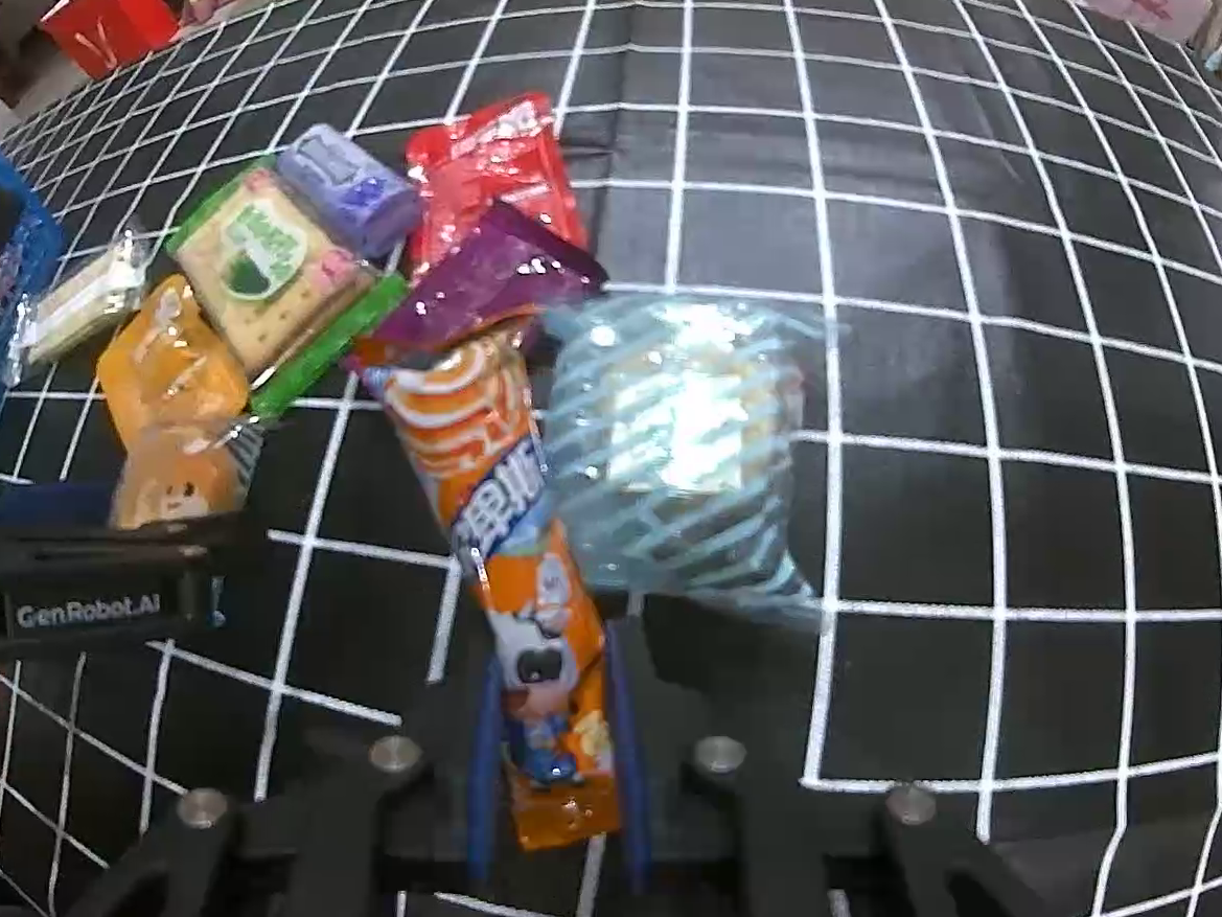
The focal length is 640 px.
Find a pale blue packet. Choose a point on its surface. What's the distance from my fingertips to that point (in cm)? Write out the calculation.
Where the fingertips would meet: pixel (559, 645), depth ≈ 12.9 cm
Pale blue packet: pixel (675, 396), depth ≈ 14.3 cm
Forward = object depth - fingertip depth = 14.3 - 12.9 = 1.4 cm
Right of the fingertips ≈ 2.6 cm
Down from the fingertips ≈ -5.3 cm
Distance = √(forward² + right² + down²) = √(1.4² + 2.6² + (-5.3)²) = 6.1 cm
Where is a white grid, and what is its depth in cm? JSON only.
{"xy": [48, 146], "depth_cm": 38.8}
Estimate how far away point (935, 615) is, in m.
0.145
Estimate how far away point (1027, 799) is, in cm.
11.9
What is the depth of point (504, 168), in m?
0.220
